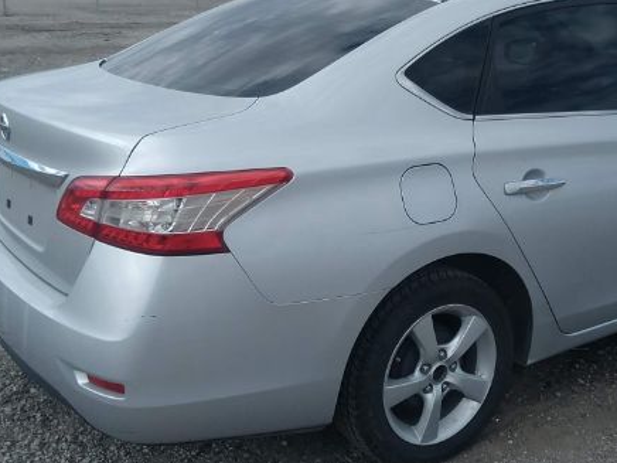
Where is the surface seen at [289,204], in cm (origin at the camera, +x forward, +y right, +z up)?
(271, -5, 8)

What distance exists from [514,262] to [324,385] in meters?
0.81

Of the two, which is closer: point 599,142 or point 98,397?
point 98,397

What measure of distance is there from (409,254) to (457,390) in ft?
2.15

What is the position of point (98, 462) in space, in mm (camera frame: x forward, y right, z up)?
(3414, -738, -820)

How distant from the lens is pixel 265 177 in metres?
2.69

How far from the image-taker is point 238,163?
2.68 meters

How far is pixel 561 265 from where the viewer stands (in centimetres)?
330

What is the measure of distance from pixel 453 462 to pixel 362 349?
2.28 feet

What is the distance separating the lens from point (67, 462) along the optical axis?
11.2ft

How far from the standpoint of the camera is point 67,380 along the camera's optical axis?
112 inches

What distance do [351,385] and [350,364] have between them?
0.07 metres

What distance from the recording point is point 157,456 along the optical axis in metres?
3.44

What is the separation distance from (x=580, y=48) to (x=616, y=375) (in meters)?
1.43

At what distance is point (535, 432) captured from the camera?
3.48 m

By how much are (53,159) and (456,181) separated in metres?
1.26

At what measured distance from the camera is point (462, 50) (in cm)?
319

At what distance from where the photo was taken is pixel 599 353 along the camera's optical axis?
13.5 ft

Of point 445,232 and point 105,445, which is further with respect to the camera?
point 105,445

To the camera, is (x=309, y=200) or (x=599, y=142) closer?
(x=309, y=200)

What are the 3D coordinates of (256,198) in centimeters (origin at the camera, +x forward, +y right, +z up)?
(267, -14, 9)
